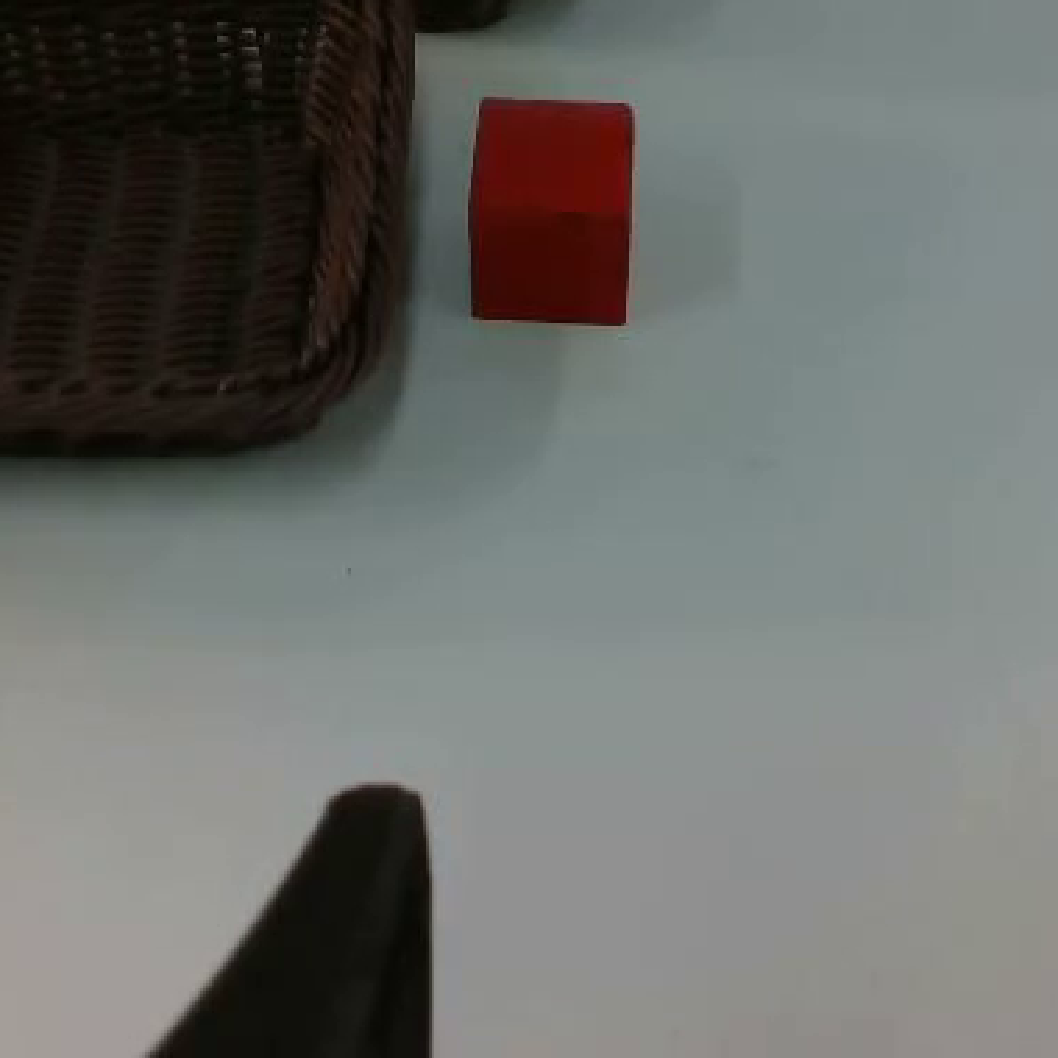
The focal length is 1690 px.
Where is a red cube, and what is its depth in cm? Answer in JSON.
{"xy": [552, 212], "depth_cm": 48.7}
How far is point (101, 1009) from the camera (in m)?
0.388
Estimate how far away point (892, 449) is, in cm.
48.9
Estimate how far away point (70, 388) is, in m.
0.438
